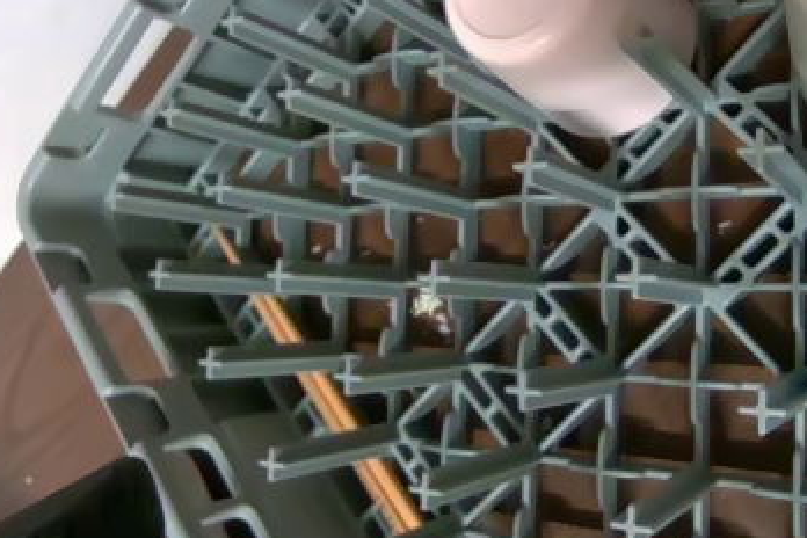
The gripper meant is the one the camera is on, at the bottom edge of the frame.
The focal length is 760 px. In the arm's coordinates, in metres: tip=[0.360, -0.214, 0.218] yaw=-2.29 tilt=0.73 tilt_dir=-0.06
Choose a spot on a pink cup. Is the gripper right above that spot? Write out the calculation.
Pink cup: pixel (562, 3)
Going straight down, the gripper lands at: (783, 407)
Gap right in the image ≈ -0.049 m
Gap up in the image ≈ 0.127 m
Image right, in the arm's axes = (cos(yaw), sin(yaw)) = (cos(-2.29), sin(-2.29)) = (-0.659, -0.752)
Image up, in the arm's axes = (-sin(yaw), cos(yaw)) = (0.752, -0.659)
Move = gap right × image right + gap up × image up = -0.049 × (-0.659, -0.752) + 0.127 × (0.752, -0.659) = (0.128, -0.047) m
New position = tip + move = (0.360, -0.214) + (0.128, -0.047) = (0.488, -0.261) m
Distance to move = √(0.128² + (-0.047)²) = 0.136 m
Lined up (within 0.02 m)? 0.136 ≥ 0.02, so no
